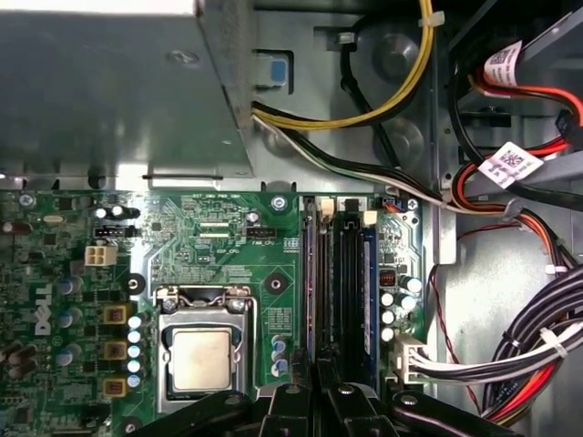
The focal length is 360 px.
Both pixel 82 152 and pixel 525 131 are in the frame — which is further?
pixel 525 131

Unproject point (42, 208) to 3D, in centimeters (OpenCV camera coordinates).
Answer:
(-13.2, -0.8, 19.0)

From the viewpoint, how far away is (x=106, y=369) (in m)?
0.187

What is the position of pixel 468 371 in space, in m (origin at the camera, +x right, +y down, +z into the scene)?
(0.076, 0.063, 0.152)

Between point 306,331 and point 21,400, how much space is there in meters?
0.152

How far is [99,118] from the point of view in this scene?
0.103 metres

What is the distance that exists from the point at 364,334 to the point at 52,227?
17.2 centimetres

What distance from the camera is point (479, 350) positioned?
8.38 inches

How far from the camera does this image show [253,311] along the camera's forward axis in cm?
19.0

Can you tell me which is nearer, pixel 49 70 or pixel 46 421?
pixel 49 70

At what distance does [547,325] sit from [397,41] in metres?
0.170

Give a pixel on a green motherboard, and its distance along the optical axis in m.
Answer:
[227, 246], 0.193 m

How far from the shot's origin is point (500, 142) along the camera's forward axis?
20.7 centimetres

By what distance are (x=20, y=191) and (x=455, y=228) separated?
9.38 inches

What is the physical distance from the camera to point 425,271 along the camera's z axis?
20.4 cm

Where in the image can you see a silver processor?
(202,358)

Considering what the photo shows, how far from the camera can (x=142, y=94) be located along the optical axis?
3.30 inches

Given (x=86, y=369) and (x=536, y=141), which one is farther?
(x=536, y=141)

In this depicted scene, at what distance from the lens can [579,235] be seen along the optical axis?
6.12 inches
